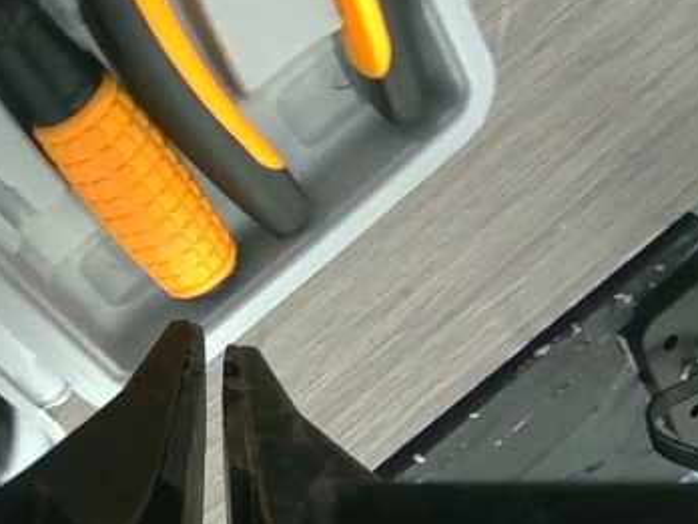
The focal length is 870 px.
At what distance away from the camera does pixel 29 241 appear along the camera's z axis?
0.175 metres

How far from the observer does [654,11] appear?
255 mm

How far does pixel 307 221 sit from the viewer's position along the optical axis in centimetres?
20.4

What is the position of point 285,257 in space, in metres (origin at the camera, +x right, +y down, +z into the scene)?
(-0.015, -0.001, 0.204)

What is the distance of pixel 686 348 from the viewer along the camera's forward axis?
0.314 m

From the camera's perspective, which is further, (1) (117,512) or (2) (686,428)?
(2) (686,428)

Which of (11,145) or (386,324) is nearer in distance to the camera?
(11,145)

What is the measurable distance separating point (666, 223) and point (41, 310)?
207 mm

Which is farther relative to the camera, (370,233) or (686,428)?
(686,428)

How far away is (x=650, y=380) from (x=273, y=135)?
17.8cm

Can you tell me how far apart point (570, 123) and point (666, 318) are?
0.083 m

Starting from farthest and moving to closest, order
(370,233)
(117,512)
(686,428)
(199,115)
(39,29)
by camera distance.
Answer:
(686,428), (370,233), (199,115), (39,29), (117,512)

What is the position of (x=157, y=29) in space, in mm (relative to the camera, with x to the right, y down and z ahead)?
(-37, -44, 161)

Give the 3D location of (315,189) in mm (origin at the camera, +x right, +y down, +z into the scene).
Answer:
(-9, -17, 210)

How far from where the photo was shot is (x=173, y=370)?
11.9 centimetres

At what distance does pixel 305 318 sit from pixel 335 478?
0.512 ft

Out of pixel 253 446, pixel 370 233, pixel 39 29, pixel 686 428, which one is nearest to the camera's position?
pixel 253 446

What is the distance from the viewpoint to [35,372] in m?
0.181

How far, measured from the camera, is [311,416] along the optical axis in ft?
0.845

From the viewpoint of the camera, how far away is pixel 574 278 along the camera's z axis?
28.6 cm

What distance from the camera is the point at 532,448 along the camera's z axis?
31.1cm

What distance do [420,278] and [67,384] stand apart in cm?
10.9

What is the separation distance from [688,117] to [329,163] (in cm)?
12.9
